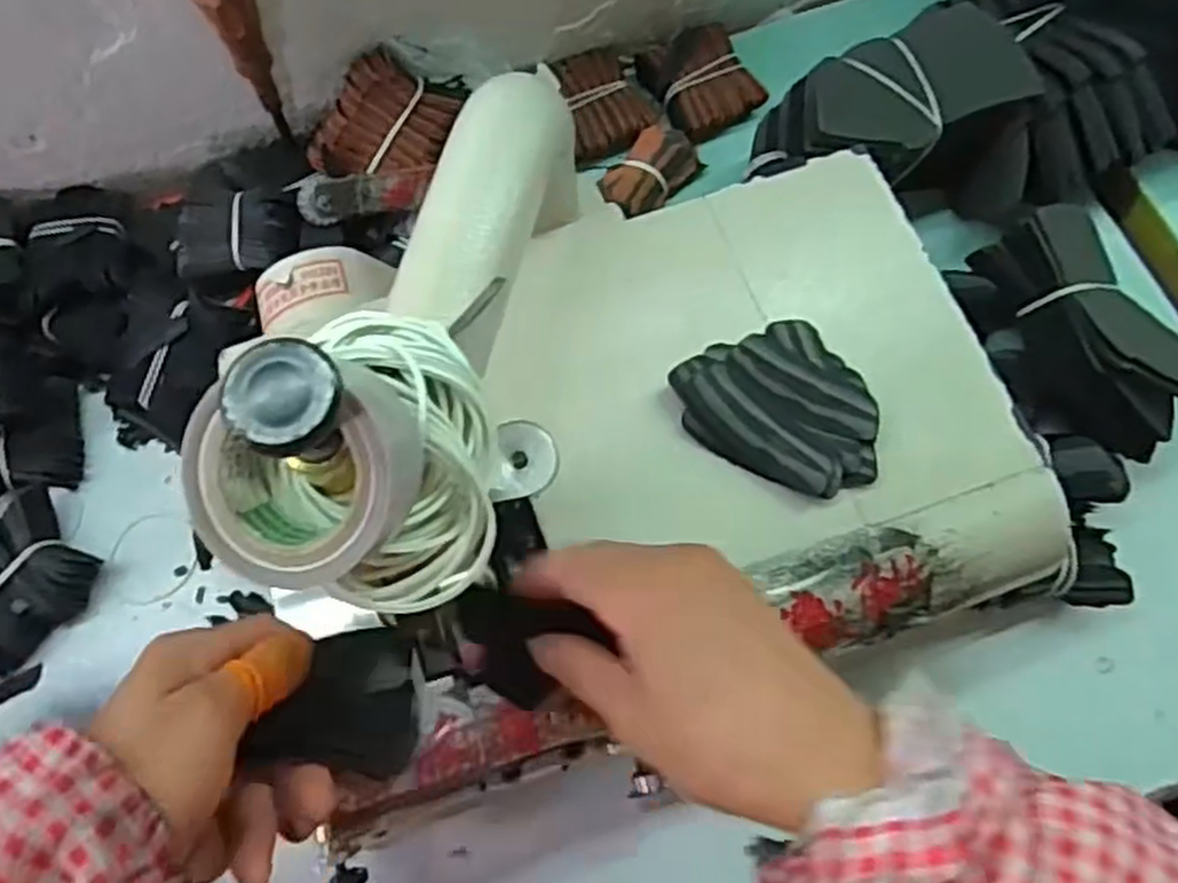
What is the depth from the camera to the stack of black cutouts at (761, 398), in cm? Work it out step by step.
Edge pixels: (681, 411), (880, 412)
Real span across the line of sight ≈ 9.0 cm
Span in the image = √((880 - 681)² + (412 - 411)²) = 199 px
Focal length ≈ 860 px
Distance = focal length · real span / span in the image = 860 · 9.0 / 199 = 38.9 cm
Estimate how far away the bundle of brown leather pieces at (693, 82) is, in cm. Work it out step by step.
Edge pixels: (676, 34), (735, 125)
Real span across the line of sight ≈ 7.6 cm
Span in the image = √((735 - 676)² + (125 - 34)²) = 108 px
Distance = focal length · real span / span in the image = 860 · 7.6 / 108 = 60.5 cm
